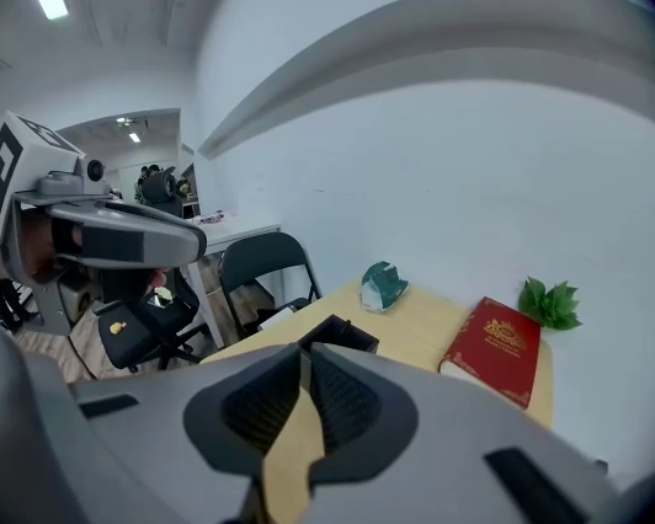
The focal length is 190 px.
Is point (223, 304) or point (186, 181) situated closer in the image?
point (223, 304)

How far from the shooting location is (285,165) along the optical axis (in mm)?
919

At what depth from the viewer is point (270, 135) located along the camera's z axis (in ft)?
3.07

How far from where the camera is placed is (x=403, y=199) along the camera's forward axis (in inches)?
21.61

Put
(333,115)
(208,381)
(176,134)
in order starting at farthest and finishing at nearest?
1. (176,134)
2. (333,115)
3. (208,381)

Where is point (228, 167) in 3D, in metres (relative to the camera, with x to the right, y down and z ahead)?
(-0.994, -0.962, 1.592)

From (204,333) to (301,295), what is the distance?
2.637 ft

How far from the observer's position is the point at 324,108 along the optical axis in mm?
620

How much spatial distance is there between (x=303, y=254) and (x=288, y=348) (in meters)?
0.91

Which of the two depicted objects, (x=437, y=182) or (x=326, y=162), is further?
(x=326, y=162)

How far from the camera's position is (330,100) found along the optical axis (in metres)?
0.59

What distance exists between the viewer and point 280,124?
84.3cm

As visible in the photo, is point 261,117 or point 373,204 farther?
point 261,117

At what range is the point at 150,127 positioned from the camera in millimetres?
2928

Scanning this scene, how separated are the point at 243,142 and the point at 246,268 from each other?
1.10 metres

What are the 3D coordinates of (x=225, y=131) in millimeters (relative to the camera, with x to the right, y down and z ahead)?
(-882, -1173, 1283)

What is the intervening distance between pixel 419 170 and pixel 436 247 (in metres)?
0.23

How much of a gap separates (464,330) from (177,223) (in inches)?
20.26

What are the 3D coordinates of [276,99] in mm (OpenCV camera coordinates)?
(-254, -879, 770)

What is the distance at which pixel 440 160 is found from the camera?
0.43m

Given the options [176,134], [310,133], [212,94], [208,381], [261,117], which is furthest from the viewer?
[176,134]

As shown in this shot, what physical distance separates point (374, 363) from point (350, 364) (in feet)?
0.04

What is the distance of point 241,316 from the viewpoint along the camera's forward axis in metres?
1.42
